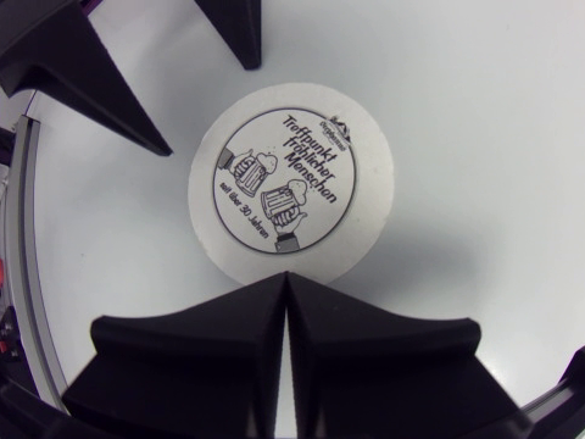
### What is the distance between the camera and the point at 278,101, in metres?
0.13 metres.

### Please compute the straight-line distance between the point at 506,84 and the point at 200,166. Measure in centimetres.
17 centimetres.

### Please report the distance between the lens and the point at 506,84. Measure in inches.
4 inches.

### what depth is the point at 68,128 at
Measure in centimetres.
22 centimetres.

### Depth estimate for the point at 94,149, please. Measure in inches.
7 inches.

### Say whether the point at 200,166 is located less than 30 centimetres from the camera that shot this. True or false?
True.

